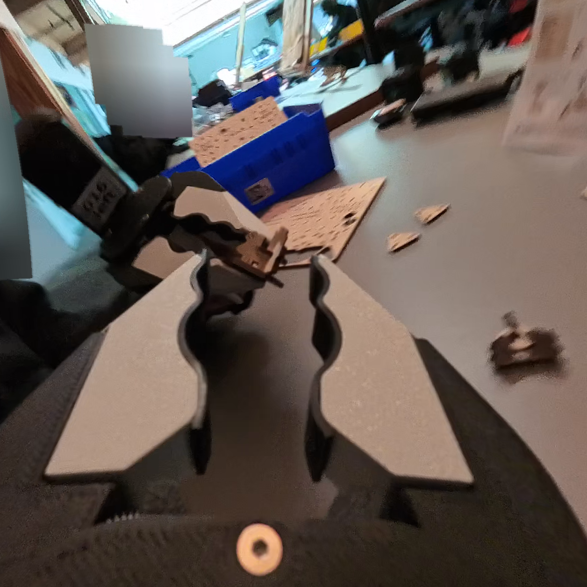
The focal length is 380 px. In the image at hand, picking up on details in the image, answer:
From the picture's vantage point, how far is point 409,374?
8.5 centimetres

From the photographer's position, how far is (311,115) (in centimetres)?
56.0

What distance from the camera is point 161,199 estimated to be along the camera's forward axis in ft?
0.816

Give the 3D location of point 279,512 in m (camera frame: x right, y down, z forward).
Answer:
(-0.009, 0.113, 0.197)

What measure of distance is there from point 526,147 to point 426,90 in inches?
17.61

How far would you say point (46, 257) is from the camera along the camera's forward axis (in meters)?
3.987

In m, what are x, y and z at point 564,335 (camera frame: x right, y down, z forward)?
(0.145, 0.022, 0.219)

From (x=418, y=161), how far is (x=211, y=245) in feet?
1.148

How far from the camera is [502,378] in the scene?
21.3 centimetres

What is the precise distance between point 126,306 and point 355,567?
0.346m

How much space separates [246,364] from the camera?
0.306 metres

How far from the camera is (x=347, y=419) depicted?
0.073 m

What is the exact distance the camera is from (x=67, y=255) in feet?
13.968

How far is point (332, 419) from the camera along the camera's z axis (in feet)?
0.240

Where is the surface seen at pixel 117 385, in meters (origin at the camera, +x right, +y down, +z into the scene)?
(-0.037, 0.019, 0.076)

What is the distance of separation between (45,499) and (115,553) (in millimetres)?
18

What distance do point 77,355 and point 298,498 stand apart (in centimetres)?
15.8
